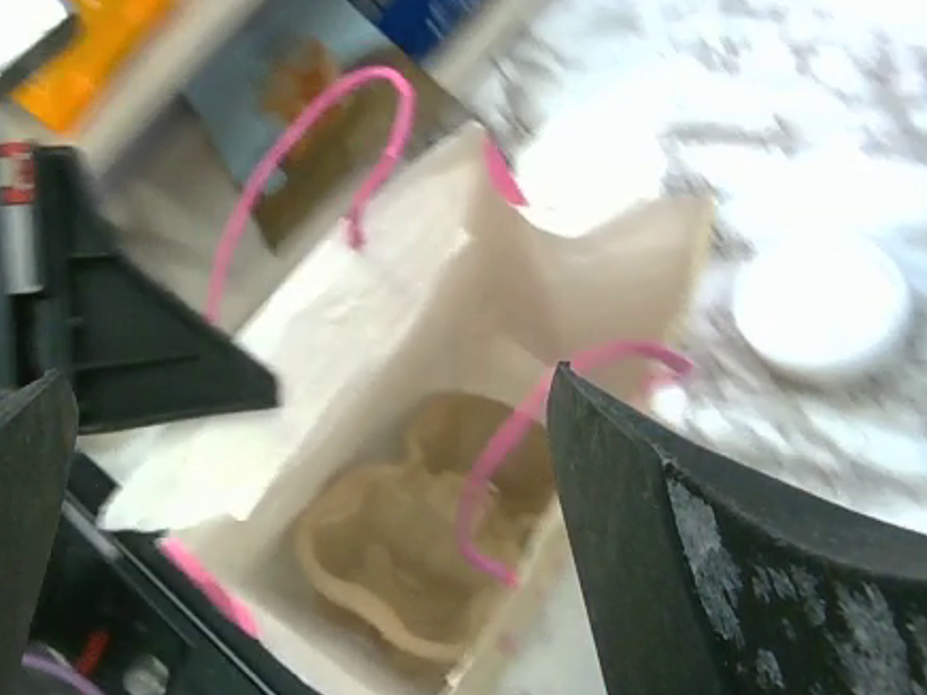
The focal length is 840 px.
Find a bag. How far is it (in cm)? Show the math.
Pixel: (436, 302)
Opposite edges: (266, 644), (520, 211)
Size in pixels = sqrt((520 - 266)**2 + (644 - 211)**2) = 502 px
Physical size ~ 19.1 cm
Distance from the camera = focal length * physical size / size in pixels = 840 * 19.1 / 502 = 32.0 cm
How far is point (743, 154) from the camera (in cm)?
58.7
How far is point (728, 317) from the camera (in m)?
0.53
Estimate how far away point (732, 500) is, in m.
0.09
